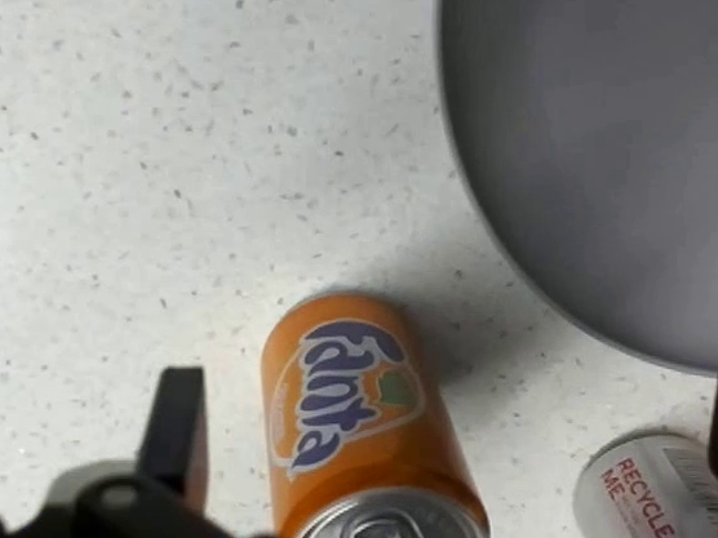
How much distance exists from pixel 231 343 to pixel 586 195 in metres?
0.128

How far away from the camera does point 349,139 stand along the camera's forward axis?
296 millimetres

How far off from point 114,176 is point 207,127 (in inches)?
1.31

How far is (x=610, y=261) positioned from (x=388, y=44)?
0.105 meters

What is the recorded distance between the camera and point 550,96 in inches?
11.64

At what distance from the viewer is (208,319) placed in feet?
1.045

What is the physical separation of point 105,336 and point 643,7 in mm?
199

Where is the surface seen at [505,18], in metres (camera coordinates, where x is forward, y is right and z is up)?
(0.280, 0.042, 0.073)

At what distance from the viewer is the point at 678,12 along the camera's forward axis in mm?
290

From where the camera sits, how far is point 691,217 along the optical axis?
1.051 ft

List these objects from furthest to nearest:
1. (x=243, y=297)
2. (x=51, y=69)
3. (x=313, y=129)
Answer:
(x=243, y=297) > (x=313, y=129) > (x=51, y=69)

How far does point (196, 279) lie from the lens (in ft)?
1.020

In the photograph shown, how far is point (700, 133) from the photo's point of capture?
0.308 metres

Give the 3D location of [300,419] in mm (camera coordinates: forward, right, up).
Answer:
(264, -17, -43)

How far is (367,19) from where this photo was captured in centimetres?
28.1

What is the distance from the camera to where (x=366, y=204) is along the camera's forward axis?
307mm

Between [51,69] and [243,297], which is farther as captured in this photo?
[243,297]

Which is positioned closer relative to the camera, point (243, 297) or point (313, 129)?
point (313, 129)

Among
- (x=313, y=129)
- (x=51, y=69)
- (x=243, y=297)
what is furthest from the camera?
(x=243, y=297)

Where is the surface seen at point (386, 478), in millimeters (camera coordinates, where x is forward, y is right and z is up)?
(233, 7, -52)

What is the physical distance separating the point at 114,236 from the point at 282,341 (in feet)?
0.211

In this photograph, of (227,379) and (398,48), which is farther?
(227,379)

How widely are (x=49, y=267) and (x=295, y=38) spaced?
109 millimetres
